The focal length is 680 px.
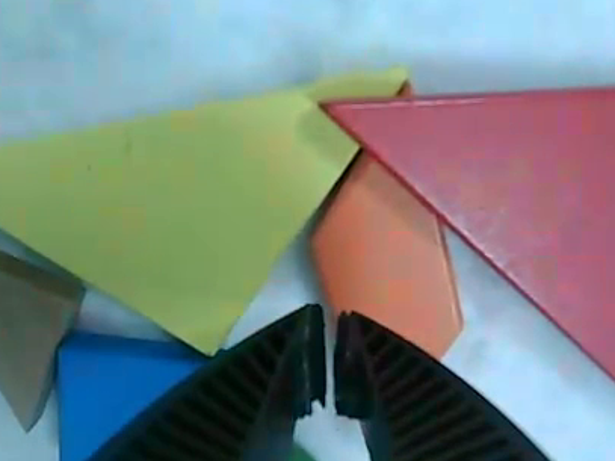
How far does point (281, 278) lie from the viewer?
0.473 feet

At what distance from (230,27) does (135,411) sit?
81 millimetres

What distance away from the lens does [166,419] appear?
0.10 m

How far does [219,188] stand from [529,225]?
0.06m

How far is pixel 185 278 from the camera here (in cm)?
13.7

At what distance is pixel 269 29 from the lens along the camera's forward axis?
127 millimetres

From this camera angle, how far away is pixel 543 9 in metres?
0.12

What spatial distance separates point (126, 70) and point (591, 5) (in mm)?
87

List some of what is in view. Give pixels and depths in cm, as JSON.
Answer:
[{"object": "red triangle", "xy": [567, 201], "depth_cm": 12.4}, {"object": "yellow triangle", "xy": [160, 210], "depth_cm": 13.3}, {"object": "small brown triangle", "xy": [0, 306], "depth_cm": 14.2}]

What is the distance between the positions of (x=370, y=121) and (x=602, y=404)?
8.1 centimetres

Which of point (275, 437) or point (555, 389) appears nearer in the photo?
point (275, 437)

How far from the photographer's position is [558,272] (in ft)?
0.42

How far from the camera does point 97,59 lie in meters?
0.13

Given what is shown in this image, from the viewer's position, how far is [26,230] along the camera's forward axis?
0.14 meters

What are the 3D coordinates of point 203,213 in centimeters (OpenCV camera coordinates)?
(-2.0, -0.3, 13.2)

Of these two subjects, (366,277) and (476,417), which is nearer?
(476,417)

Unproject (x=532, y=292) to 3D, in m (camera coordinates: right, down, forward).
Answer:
(0.043, 0.012, 0.129)

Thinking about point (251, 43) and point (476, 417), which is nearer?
point (476, 417)
